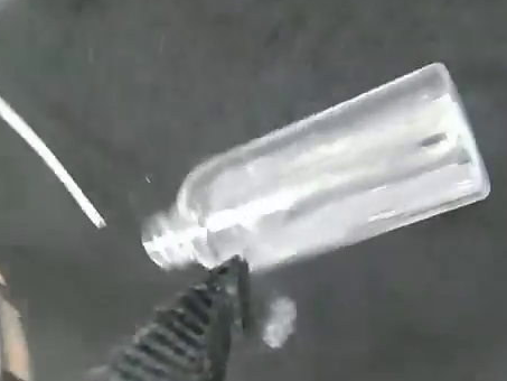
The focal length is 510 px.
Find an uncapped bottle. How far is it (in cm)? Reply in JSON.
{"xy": [319, 169], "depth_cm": 18.6}
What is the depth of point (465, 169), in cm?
18.1
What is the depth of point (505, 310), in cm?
20.7
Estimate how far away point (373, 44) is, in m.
0.164
